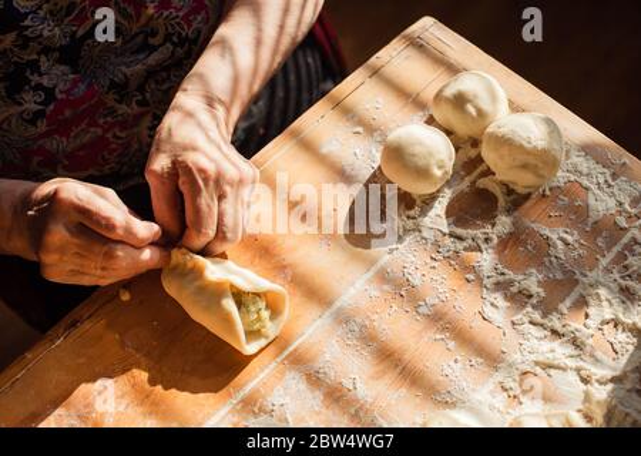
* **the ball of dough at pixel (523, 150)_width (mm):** 66
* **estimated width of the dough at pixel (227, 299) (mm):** 54
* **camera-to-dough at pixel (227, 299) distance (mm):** 814
